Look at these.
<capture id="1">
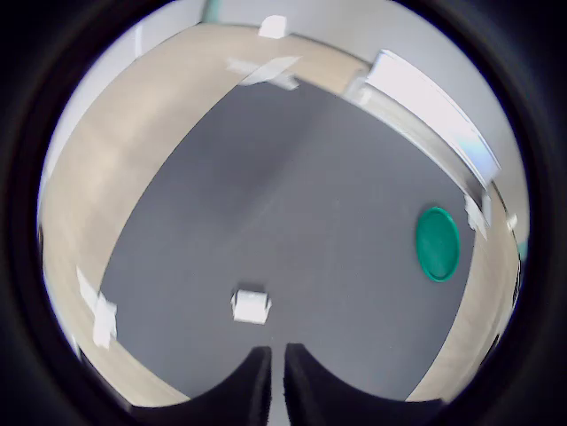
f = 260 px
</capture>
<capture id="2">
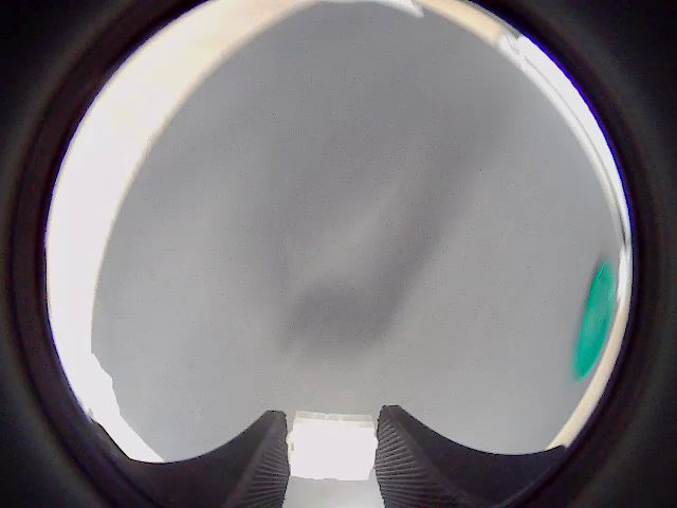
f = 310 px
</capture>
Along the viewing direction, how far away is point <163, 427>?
11.1 cm
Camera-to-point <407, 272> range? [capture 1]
21.8 cm
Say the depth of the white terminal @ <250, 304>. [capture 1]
17.9 cm
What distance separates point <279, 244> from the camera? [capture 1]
20.8 cm
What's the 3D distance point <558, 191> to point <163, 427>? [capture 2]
27.4 cm
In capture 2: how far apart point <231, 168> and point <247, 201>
1.7 cm
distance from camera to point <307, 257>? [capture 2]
11.0 cm
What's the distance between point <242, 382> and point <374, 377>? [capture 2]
5.6 cm
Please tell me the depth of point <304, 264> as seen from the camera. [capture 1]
20.6 cm
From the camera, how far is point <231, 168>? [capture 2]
10.7 cm
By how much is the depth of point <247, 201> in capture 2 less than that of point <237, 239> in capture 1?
9.6 cm
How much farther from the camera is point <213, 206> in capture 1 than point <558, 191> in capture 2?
9.7 cm
